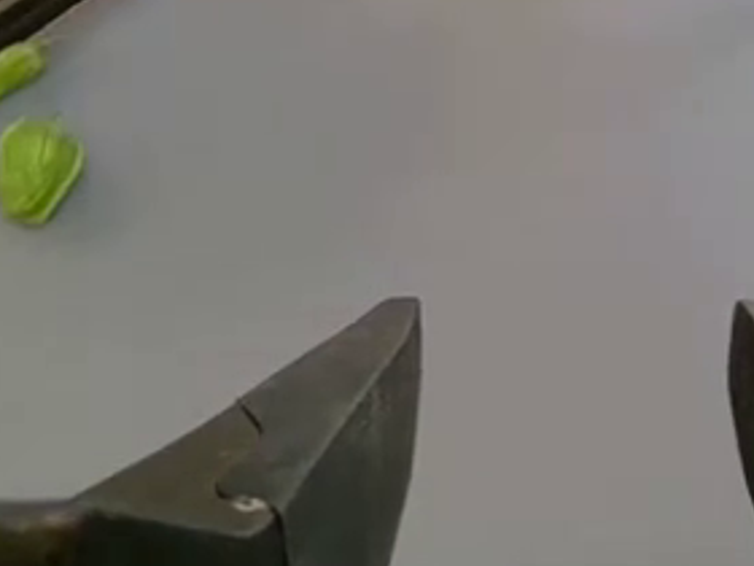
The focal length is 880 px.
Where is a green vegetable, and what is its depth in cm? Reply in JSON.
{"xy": [36, 171], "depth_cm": 32.0}
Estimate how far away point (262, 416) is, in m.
0.073
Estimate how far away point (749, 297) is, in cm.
33.4
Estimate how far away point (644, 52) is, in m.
0.423
